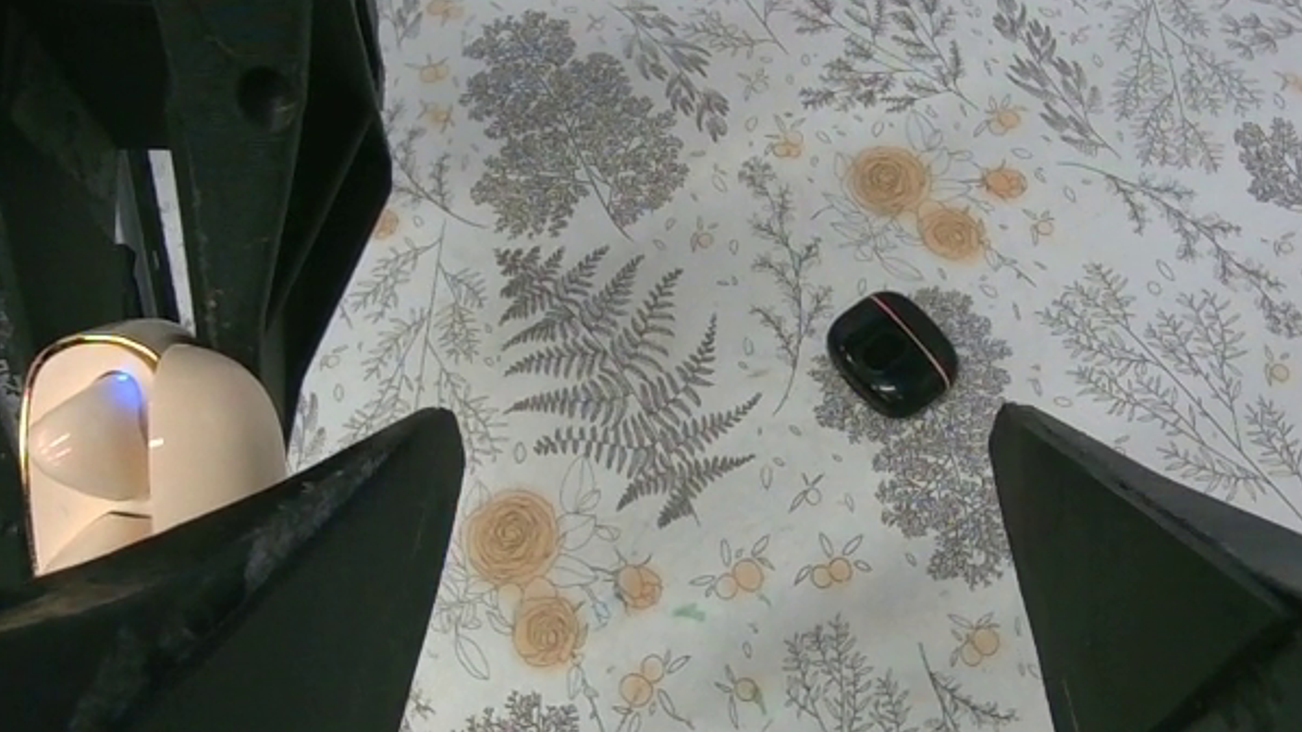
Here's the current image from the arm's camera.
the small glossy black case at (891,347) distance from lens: 392 millimetres
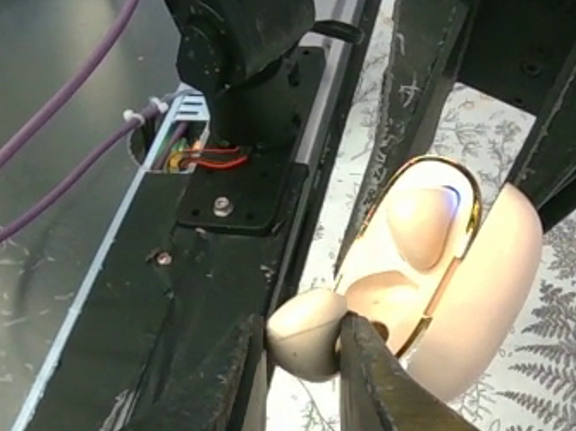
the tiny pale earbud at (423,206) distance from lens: 163 millimetres
